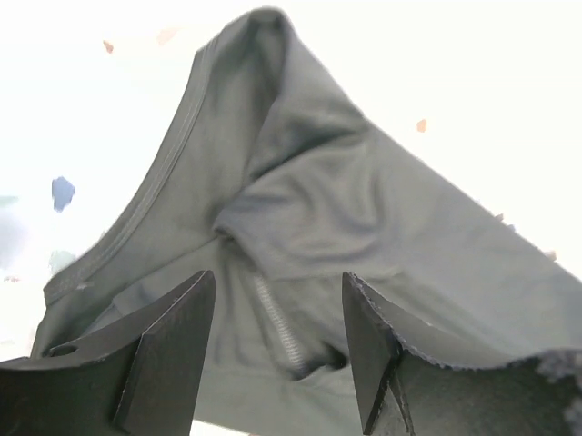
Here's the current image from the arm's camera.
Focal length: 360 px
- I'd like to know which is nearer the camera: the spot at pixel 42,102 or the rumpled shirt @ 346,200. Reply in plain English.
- That's the spot at pixel 42,102.
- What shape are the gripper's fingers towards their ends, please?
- Tapered, narrowing towards the tips
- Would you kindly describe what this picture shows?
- A creased piece of dark grey-green fabric lies on a pale surface, with two black gripper fingers reaching in from the bottom of the view.
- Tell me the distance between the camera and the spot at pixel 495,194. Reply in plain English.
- I'd say 34.0 centimeters.
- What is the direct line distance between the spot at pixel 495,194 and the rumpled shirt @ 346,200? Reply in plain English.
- ~16.7 centimeters
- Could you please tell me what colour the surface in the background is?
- The surface is mostly white, with a few small coloured marks.
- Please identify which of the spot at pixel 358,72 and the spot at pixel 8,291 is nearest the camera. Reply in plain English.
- The spot at pixel 8,291 is closest.
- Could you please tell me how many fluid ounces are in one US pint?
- There are 16 US fluid ounces in one US pint.
